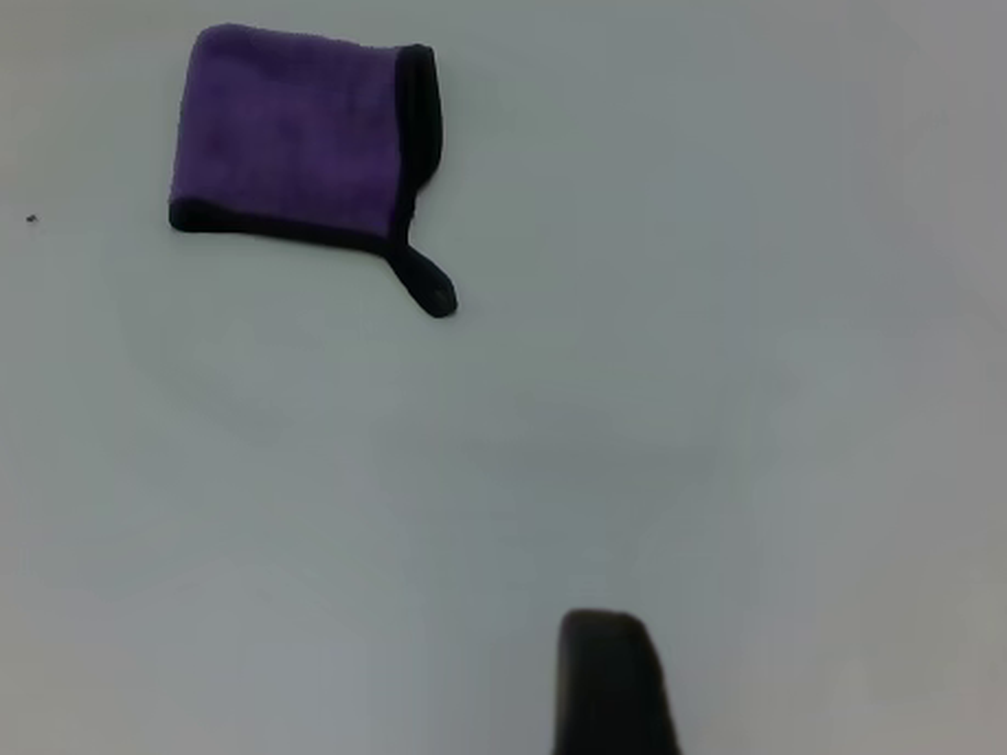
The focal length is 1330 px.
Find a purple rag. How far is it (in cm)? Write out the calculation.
Location: (310, 134)
Endpoints: (178, 152), (426, 180)
Span in pixels = √((426 - 178)² + (180 - 152)²) = 250 px
Real span ≈ 11.4 cm
Depth = focal length × real span / span in pixels = 1330 × 11.4 / 250 = 60.6 cm
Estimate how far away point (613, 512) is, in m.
0.524
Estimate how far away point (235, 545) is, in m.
0.514
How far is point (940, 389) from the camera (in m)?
0.557
